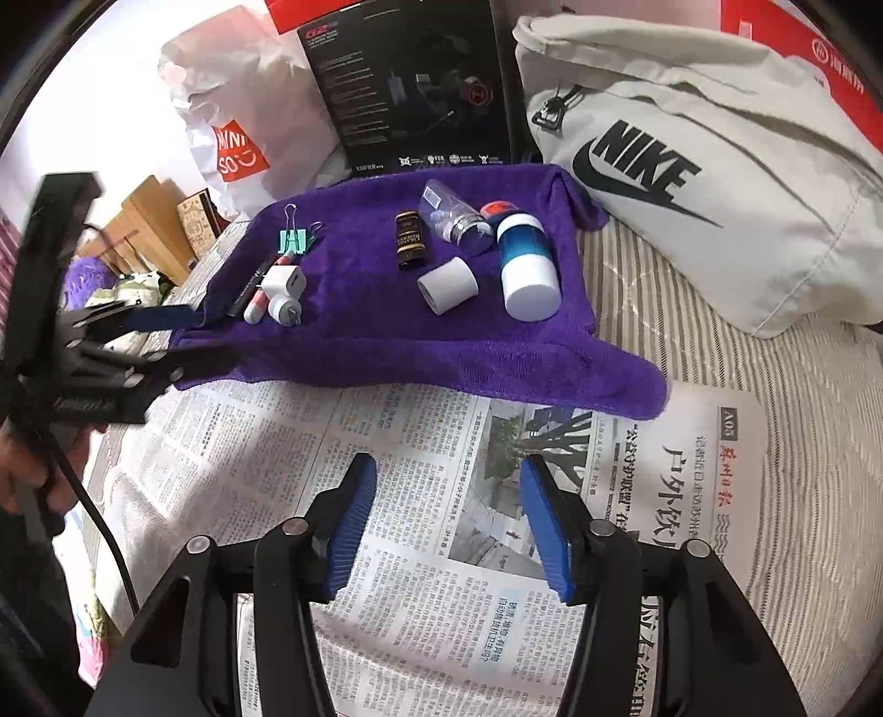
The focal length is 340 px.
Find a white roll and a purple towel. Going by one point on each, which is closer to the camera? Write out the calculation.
White roll: at (448, 284), depth: about 20.9 cm
Purple towel: at (369, 327), depth: about 23.5 cm
Depths: 20.9 < 23.5
Closer to the camera: white roll
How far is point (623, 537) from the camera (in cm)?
6.9
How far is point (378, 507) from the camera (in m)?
0.175
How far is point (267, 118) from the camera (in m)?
0.249
